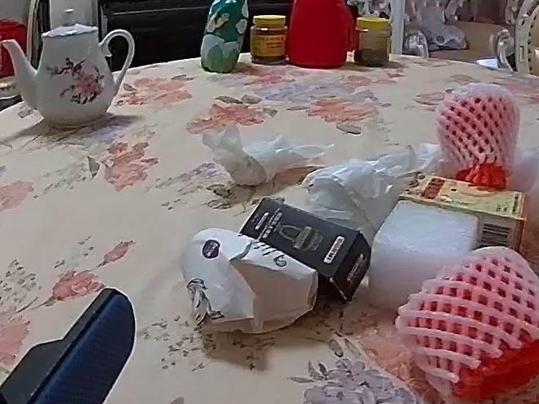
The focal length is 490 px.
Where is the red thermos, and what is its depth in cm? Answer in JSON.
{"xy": [319, 20], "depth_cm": 106.7}
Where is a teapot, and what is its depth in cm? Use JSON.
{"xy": [72, 84], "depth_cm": 60.9}
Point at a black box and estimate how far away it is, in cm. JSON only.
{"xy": [307, 247], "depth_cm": 31.5}
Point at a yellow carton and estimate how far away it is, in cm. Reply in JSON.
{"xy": [462, 207], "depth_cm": 35.7}
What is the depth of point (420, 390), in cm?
24.7
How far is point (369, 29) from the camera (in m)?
1.116
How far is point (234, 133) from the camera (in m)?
0.478
